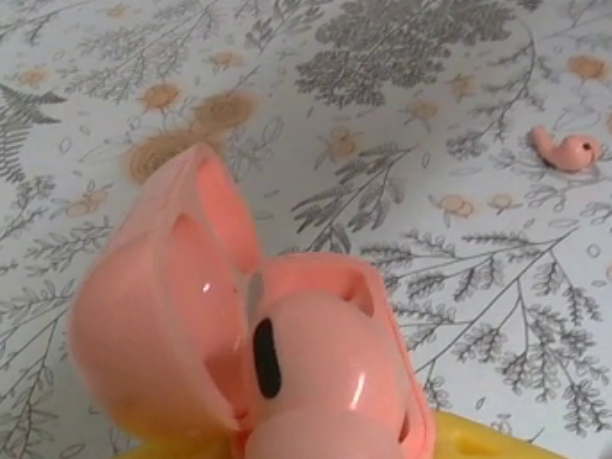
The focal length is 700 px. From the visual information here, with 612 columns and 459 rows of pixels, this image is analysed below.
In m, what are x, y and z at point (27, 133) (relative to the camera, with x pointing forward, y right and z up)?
(0.346, -0.139, 0.048)

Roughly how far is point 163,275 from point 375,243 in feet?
0.696

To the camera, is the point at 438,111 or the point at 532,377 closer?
the point at 532,377

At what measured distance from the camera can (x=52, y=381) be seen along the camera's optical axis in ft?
0.783

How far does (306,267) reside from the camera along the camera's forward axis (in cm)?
11.2

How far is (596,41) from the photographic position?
0.368 metres

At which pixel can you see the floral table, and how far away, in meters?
(9, 211), 0.304 meters

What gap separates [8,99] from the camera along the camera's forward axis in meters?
0.370

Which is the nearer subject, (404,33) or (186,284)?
(186,284)

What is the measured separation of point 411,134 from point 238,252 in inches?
9.07

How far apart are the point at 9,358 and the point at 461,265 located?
0.544 ft

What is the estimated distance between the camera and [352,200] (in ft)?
0.958

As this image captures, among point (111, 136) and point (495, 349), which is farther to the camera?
point (111, 136)

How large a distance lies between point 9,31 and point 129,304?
1.388 feet

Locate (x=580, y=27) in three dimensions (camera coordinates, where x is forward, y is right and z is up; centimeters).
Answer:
(37.9, 15.3, 11.3)

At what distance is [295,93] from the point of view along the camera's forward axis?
352 millimetres

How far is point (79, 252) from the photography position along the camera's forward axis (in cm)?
28.2

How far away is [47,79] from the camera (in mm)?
382

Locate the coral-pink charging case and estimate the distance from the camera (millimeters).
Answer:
[156,324], 60 millimeters
